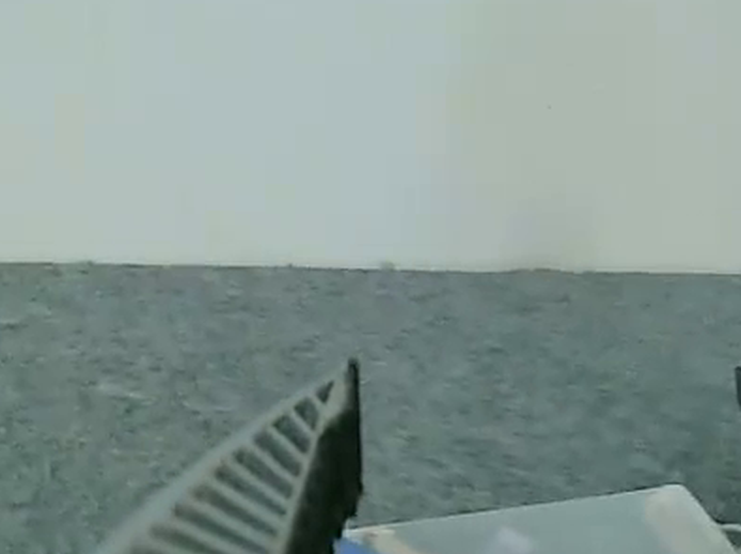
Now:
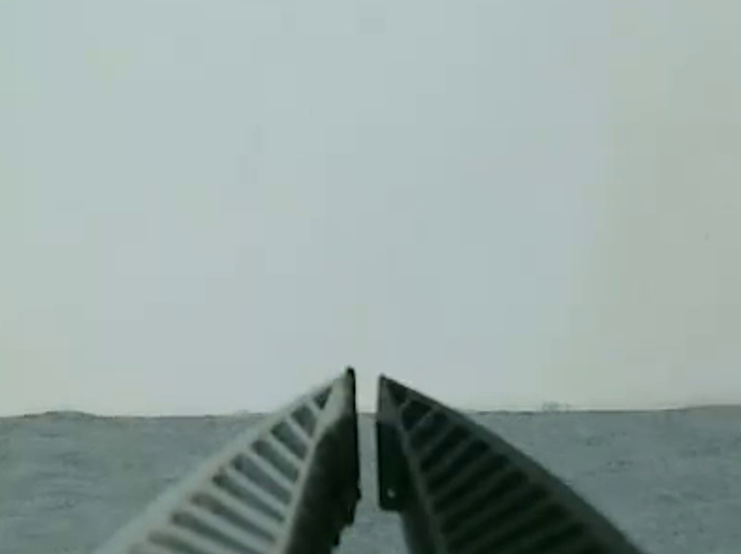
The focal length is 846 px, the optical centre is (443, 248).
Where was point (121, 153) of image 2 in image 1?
out of view
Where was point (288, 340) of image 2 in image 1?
[126, 193]
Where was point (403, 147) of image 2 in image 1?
[250, 3]
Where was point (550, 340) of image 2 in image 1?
[390, 205]
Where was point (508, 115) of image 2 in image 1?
out of view
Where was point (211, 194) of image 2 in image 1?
[41, 36]
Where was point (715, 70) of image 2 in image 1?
out of view
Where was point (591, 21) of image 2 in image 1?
out of view
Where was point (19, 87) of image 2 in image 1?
out of view
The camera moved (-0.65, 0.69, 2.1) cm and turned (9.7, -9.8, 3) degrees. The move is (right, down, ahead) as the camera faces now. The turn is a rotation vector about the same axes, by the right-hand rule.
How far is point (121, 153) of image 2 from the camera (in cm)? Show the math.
Match in image 1: out of view, so can't triangulate
Depth by eye ≈ 46.5 cm
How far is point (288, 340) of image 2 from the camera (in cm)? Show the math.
Match in image 1: (126, 193)
Lens distortion: small
Without the rotation = (126, 193) rotated by (-9.7, 9.8, -3) degrees = (283, 348)
Shift in y = 348 − 340 = 8 px, too small to triangulate
Depth by eye ≈ 52.3 cm
